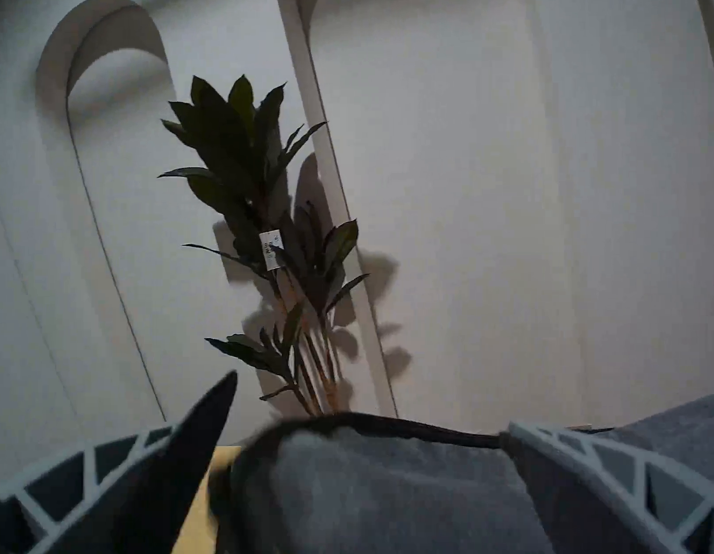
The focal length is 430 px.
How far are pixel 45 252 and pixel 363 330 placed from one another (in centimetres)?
158.1

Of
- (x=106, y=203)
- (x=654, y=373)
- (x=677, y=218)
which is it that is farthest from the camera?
(x=106, y=203)

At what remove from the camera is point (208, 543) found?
427mm

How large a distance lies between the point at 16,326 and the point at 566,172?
2.469m

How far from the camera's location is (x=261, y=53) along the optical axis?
1466 mm

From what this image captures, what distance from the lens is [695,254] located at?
48.30 inches

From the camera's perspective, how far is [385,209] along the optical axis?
1.667 meters

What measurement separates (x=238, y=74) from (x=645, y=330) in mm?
1648

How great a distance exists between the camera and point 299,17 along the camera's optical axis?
1560 mm

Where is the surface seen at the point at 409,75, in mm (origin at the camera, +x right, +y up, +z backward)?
(187, 726, -1533)

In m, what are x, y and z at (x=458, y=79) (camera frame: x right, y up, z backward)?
(0.354, 0.694, -1.488)

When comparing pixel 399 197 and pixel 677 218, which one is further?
pixel 399 197

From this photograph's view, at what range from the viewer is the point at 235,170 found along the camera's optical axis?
4.316ft

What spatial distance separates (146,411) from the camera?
214.2cm

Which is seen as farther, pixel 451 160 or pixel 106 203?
pixel 106 203

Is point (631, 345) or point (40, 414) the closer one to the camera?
point (631, 345)

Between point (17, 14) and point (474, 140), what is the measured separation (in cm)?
213.0

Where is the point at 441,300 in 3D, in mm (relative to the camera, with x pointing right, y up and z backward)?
(330, -90, -1681)

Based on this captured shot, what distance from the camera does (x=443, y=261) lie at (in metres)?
1.645

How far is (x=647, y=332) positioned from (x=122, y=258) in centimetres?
224.9

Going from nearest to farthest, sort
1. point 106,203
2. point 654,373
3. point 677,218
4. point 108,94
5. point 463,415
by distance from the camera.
point 677,218 < point 654,373 < point 463,415 < point 108,94 < point 106,203

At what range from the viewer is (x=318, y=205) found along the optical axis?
1530 millimetres

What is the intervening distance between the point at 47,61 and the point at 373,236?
168.8cm
